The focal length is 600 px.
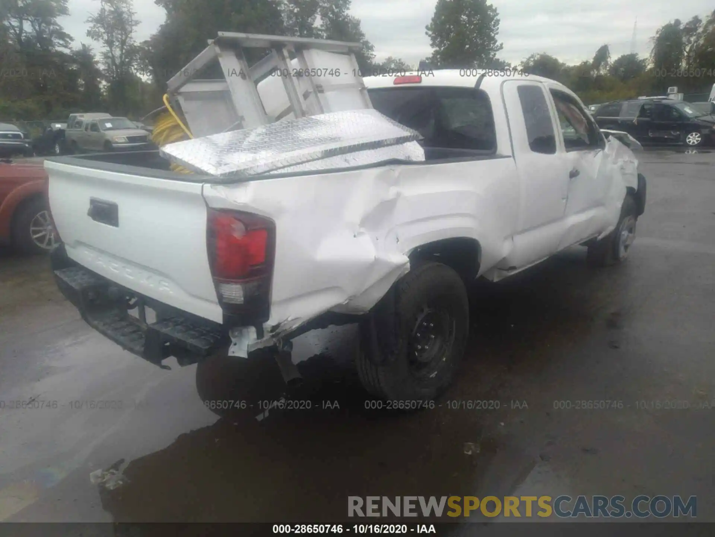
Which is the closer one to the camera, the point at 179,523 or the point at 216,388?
the point at 179,523

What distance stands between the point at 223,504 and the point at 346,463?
647 millimetres

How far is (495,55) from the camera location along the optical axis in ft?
135

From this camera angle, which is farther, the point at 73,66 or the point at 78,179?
the point at 73,66

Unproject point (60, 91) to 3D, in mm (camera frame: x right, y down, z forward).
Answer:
(-21603, -12826, 43625)

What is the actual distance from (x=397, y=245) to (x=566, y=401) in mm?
1567

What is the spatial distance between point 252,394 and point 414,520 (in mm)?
1486

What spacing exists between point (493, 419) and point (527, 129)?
78.8 inches

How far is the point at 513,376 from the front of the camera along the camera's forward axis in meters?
4.01

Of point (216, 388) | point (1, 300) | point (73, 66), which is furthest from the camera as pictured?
point (73, 66)

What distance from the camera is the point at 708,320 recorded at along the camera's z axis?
481cm

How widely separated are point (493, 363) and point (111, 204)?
2686 mm

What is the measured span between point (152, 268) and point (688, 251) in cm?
617

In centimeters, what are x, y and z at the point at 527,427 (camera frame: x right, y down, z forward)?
(97, 90, 341)

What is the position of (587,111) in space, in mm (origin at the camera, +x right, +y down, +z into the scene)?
(2028, -1384, 5289)

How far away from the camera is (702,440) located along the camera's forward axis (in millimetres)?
3248

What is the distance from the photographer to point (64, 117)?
40000 millimetres

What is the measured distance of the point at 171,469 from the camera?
3.10 m

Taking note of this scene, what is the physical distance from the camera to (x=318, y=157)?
116 inches

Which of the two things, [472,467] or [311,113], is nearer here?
[472,467]

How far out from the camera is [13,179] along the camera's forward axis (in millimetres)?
6637

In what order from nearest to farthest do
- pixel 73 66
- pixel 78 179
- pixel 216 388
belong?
pixel 78 179
pixel 216 388
pixel 73 66

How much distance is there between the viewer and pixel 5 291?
5914mm
